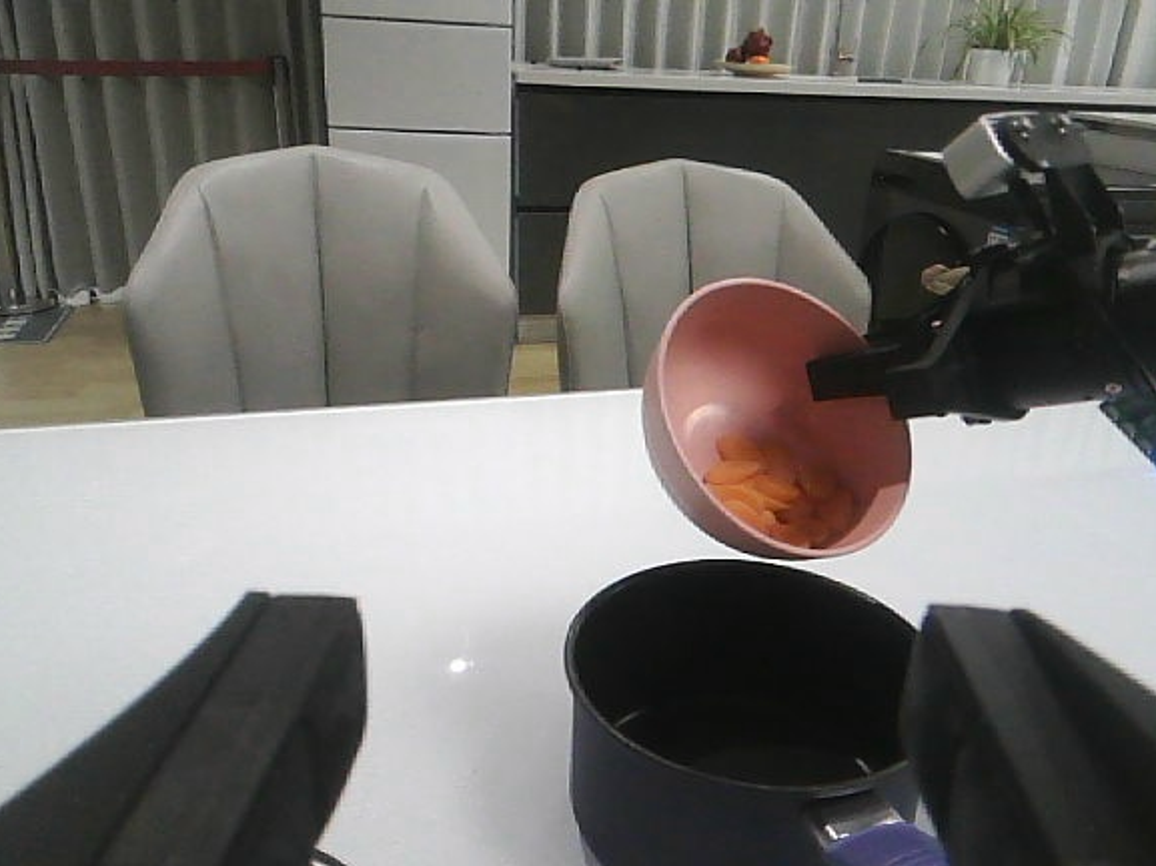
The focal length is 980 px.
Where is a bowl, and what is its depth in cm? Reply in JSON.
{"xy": [724, 381], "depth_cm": 47.5}
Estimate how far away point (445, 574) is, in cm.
65.7
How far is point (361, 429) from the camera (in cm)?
87.4
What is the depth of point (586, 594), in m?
0.642
